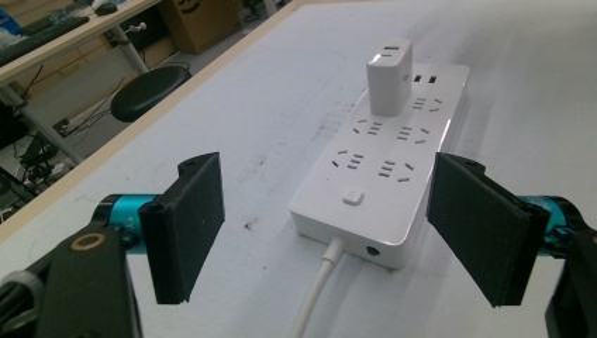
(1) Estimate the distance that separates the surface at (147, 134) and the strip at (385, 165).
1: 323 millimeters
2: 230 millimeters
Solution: 1: 323 millimeters
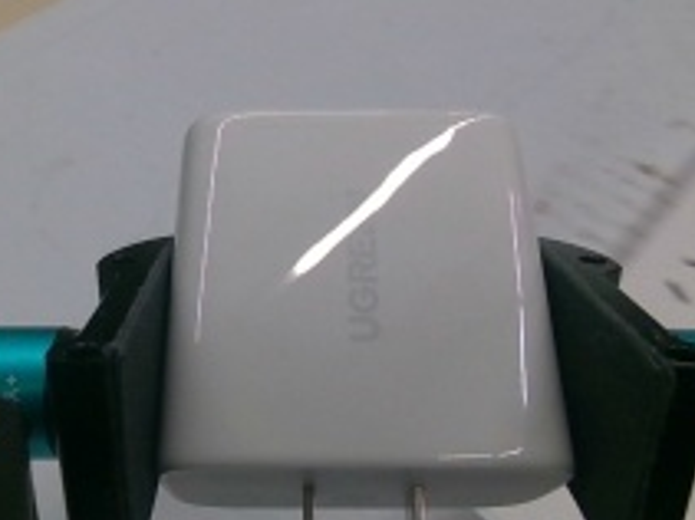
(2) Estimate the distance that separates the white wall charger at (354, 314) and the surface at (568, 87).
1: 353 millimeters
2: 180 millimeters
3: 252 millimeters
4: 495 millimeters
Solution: 3: 252 millimeters
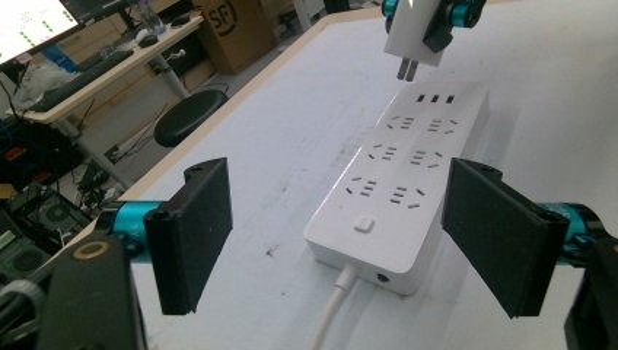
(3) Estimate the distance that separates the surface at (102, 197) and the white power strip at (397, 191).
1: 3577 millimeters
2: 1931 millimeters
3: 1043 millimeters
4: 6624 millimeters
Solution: 2: 1931 millimeters
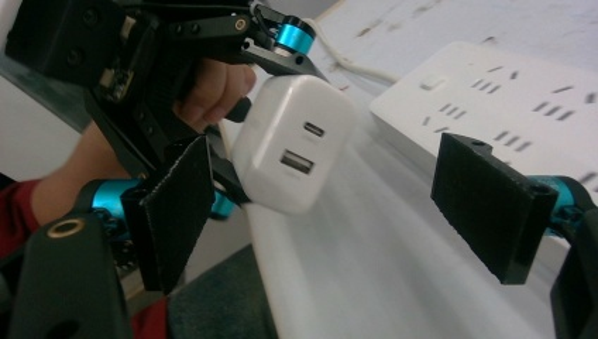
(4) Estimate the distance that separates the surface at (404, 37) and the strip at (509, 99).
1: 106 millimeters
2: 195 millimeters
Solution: 2: 195 millimeters
